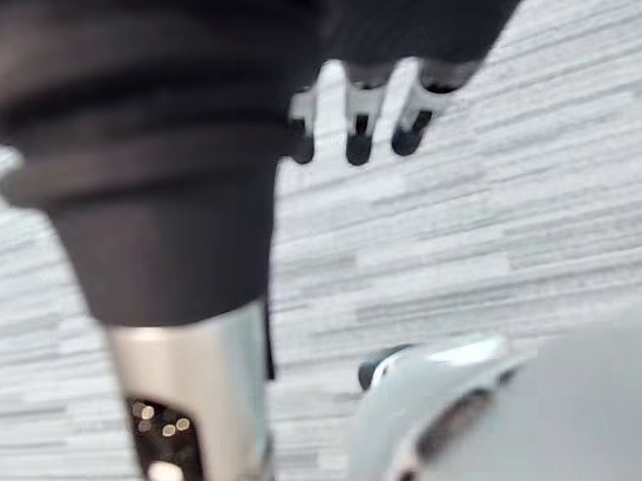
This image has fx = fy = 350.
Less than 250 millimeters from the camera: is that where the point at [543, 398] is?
yes
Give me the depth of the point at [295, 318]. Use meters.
0.638
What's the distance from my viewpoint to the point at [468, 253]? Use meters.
0.568
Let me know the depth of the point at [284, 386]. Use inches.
24.4
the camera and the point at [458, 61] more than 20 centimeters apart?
no
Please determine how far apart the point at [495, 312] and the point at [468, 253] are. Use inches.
3.7
